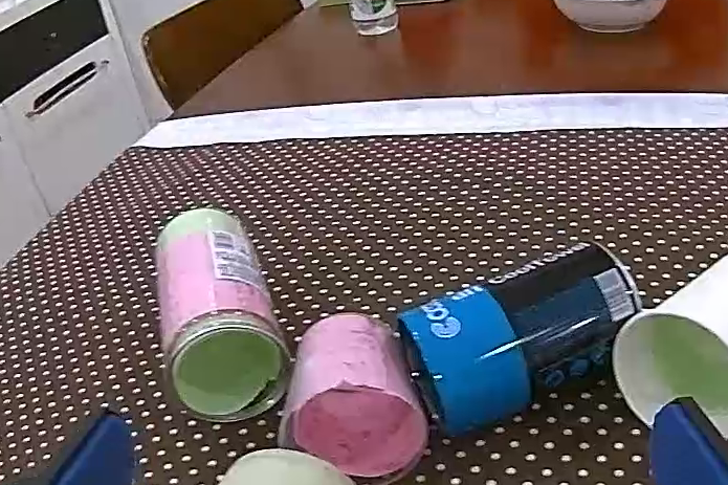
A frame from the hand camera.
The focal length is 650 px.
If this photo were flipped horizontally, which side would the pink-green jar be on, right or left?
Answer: right
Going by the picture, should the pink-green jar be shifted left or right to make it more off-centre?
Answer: left
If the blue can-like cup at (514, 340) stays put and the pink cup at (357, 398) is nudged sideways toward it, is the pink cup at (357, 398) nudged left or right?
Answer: right
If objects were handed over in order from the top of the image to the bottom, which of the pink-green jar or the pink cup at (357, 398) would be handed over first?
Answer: the pink-green jar
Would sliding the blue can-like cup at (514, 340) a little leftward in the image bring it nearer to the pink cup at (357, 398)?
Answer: yes
